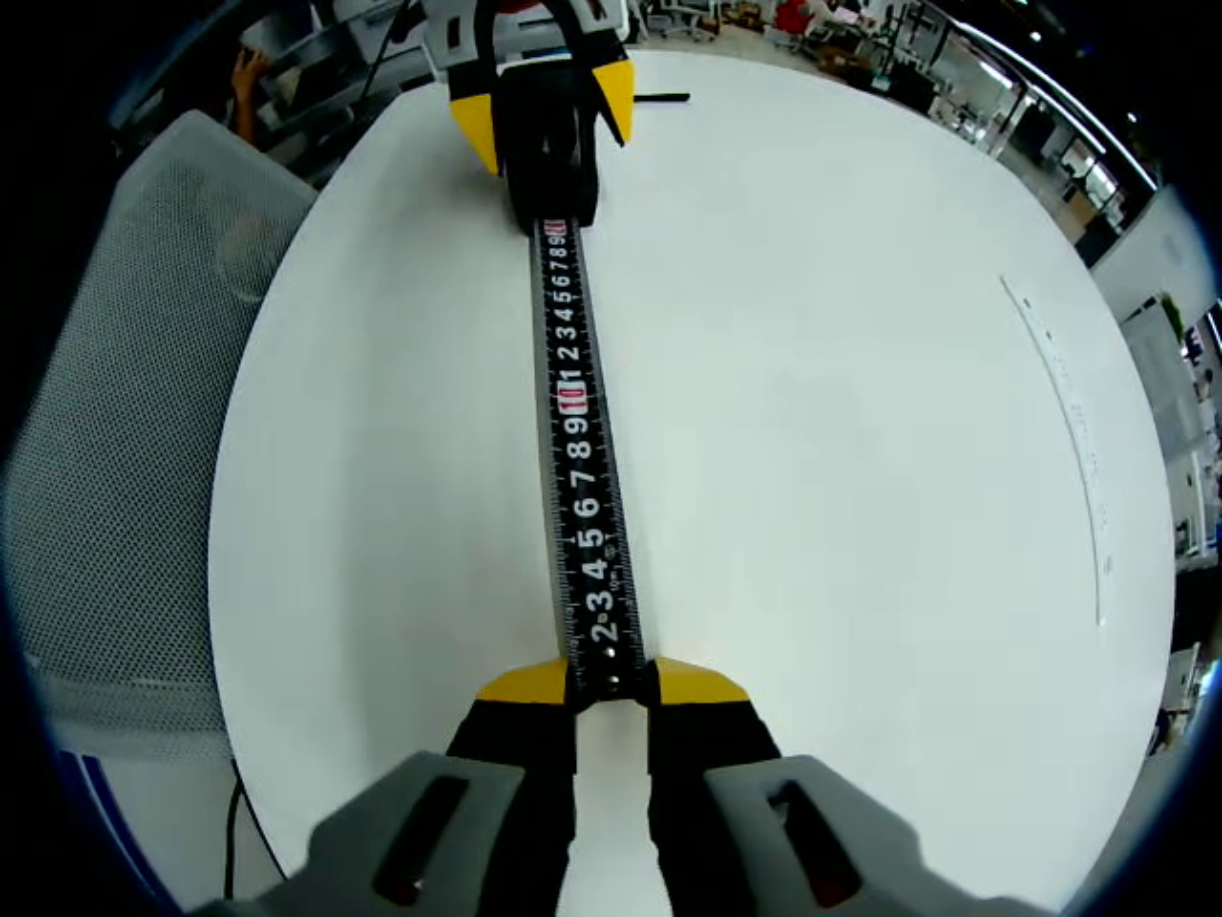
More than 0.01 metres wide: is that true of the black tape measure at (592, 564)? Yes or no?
Yes.
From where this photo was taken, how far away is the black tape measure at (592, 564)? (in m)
0.124 metres.
